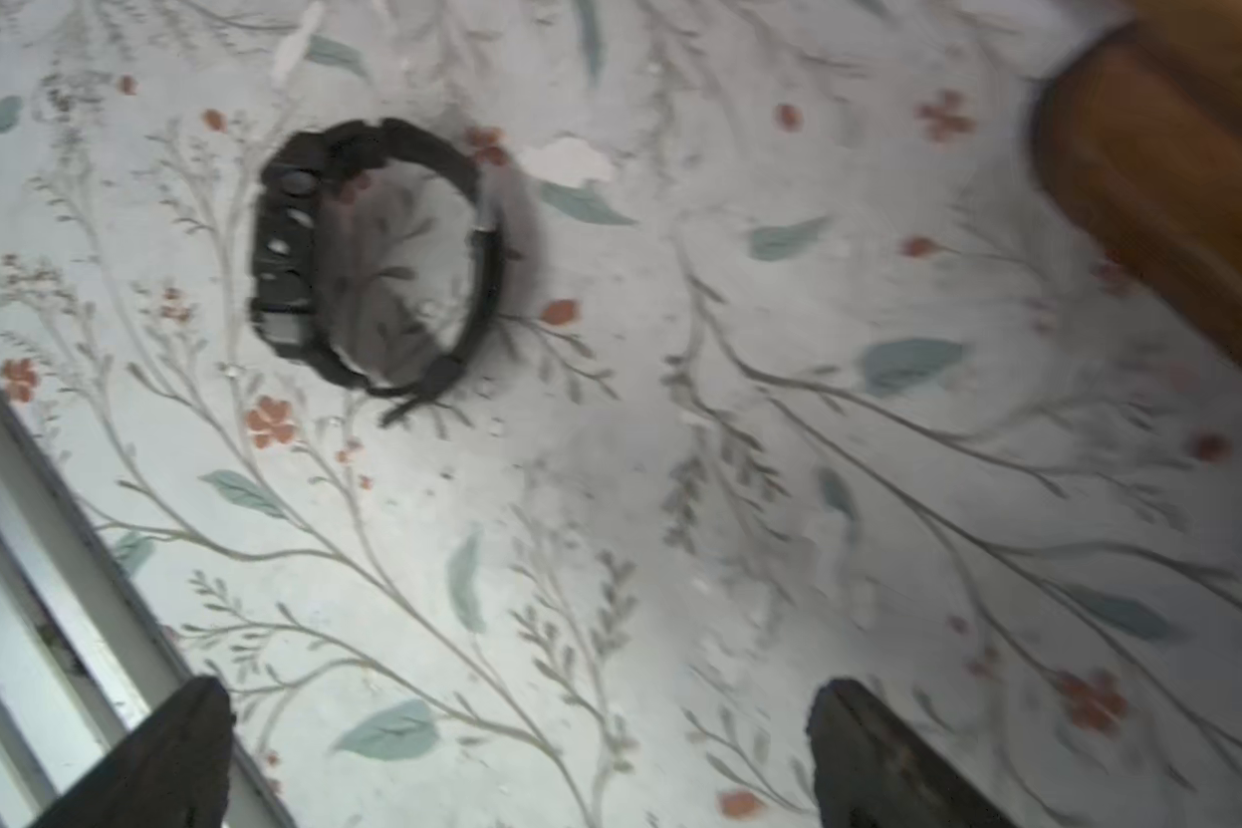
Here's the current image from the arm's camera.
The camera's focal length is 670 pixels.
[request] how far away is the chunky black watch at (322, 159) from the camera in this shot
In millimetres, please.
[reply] Roughly 172 mm
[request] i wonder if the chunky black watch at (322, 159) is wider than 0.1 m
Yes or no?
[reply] No
